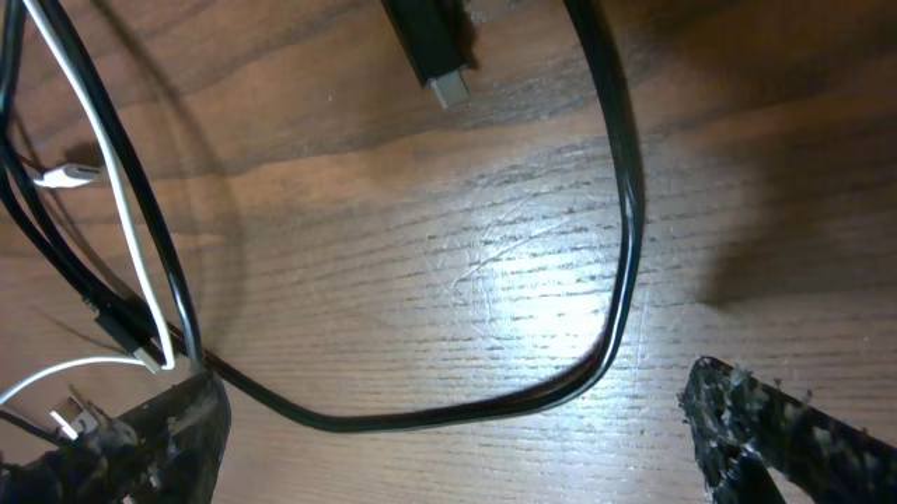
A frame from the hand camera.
If this photo were mirrored horizontally, which would appear on the right, the black USB plug at (425, 27) or the white plug at (66, 177)?
[A] the white plug
[B] the black USB plug
A
Which way, left or right in the image, would the black USB plug at (425, 27) be shoved if the white plug at (66, 177) were pushed straight into it?
[A] left
[B] right
B
Moving at the same steady speed straight from the camera, which could the gripper reach first, the white plug at (66, 177) or the black USB plug at (425, 27)?
[A] the black USB plug
[B] the white plug
A
